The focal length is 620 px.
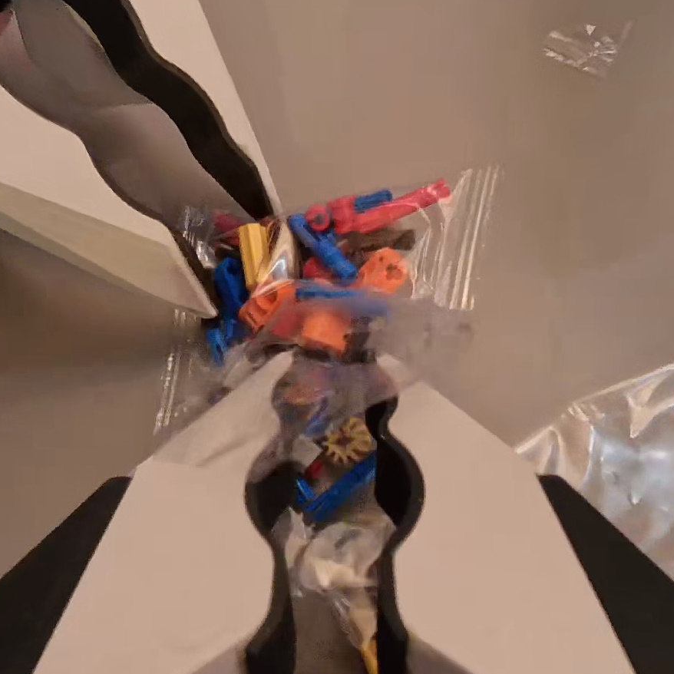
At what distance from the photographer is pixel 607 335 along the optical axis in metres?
0.17

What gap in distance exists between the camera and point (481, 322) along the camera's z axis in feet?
0.55

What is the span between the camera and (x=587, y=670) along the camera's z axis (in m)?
0.06

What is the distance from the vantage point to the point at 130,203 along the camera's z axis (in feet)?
0.46

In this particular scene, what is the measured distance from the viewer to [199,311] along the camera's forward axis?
0.16 m

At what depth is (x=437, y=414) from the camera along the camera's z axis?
108 millimetres

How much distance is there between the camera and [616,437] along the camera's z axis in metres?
0.15

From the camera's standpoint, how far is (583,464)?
15.3cm
